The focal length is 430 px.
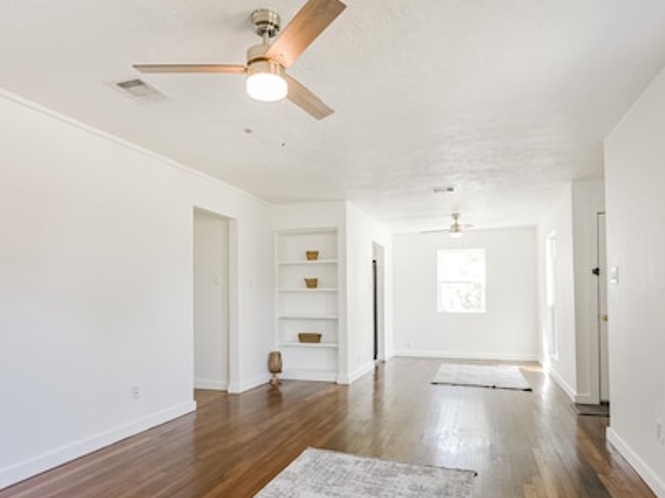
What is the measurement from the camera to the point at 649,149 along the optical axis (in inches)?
106

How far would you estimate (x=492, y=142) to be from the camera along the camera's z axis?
367 centimetres

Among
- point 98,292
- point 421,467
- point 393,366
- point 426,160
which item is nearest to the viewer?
point 421,467

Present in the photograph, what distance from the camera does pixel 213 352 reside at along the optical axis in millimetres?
5492

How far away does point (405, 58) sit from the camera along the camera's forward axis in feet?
7.85

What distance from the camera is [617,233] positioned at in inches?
126

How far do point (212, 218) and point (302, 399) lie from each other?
2.56 meters

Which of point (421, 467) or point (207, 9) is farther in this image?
point (421, 467)

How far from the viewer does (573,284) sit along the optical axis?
4.68 meters

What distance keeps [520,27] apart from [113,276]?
11.0ft

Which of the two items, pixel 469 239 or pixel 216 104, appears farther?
pixel 469 239

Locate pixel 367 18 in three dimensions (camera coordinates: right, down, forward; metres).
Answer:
(0.17, -1.05, 2.07)

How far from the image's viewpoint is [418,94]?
281cm

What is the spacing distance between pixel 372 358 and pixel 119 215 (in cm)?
459

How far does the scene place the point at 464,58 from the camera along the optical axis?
2.39m

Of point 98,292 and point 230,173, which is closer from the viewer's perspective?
point 98,292

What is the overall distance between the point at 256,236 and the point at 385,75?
365 centimetres

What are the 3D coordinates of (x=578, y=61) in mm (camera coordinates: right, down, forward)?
(1375, -1031, 2432)

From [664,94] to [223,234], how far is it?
4577 millimetres

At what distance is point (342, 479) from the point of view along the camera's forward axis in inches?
105

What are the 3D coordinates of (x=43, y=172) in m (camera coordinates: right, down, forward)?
(-2.03, -0.52, 3.11)

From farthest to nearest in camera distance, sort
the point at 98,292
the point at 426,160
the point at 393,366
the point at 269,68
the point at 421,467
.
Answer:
the point at 393,366 > the point at 426,160 > the point at 98,292 > the point at 421,467 > the point at 269,68

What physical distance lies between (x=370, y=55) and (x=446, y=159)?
1.95m
